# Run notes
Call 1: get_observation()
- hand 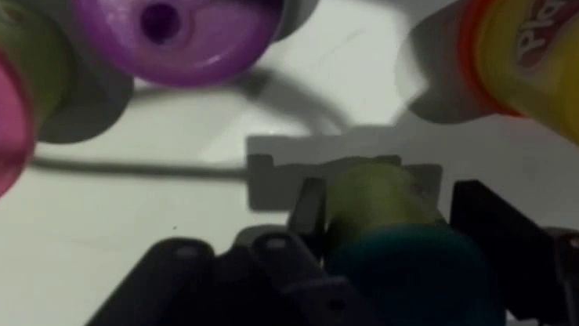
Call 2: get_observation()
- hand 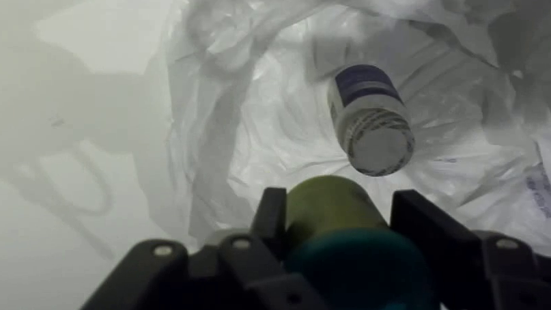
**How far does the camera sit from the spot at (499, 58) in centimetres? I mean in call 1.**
15.4cm

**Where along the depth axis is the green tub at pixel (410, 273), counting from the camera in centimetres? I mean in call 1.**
13.4cm

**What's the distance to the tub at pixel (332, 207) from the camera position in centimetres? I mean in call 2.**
14.8cm

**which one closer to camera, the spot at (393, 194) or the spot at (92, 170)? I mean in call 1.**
the spot at (393, 194)

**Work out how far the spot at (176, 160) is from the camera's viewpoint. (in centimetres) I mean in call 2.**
29.8cm

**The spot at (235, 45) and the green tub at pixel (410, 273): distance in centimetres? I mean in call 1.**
6.5cm

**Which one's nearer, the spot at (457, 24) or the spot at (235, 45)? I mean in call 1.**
the spot at (235, 45)

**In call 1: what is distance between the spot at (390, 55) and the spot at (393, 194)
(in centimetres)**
4.9cm

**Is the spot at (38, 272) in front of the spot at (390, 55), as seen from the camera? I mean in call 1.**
no

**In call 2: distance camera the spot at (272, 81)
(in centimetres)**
35.9cm

